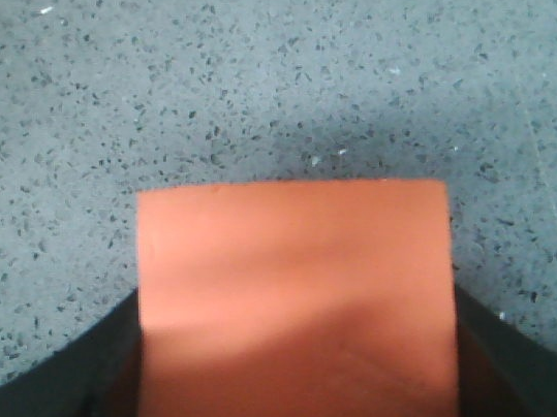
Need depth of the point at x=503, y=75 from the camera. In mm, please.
167 mm
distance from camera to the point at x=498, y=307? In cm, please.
14.9 cm
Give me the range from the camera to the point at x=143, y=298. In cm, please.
9.1 cm
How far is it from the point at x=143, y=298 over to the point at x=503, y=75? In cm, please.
13.9 cm
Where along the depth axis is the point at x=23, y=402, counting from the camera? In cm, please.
7.0 cm
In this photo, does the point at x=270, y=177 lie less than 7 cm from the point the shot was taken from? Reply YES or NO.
NO
